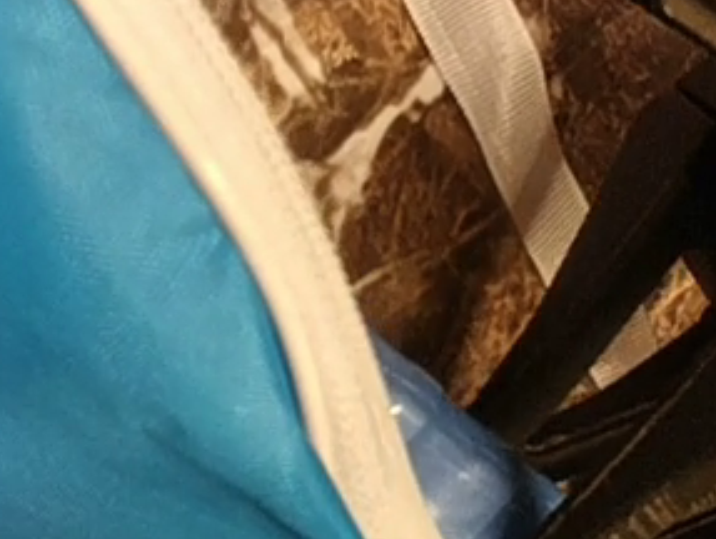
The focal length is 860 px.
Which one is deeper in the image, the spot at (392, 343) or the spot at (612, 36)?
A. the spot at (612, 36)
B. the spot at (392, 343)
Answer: A. the spot at (612, 36)
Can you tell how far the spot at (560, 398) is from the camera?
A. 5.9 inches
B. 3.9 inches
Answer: A. 5.9 inches
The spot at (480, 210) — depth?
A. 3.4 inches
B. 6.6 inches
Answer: B. 6.6 inches
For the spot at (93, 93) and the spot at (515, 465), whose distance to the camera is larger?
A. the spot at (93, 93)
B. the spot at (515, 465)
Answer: B. the spot at (515, 465)
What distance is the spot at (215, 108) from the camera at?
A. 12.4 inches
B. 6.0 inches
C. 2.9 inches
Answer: C. 2.9 inches
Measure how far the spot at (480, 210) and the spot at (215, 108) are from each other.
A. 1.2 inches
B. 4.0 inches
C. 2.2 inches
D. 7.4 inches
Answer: B. 4.0 inches
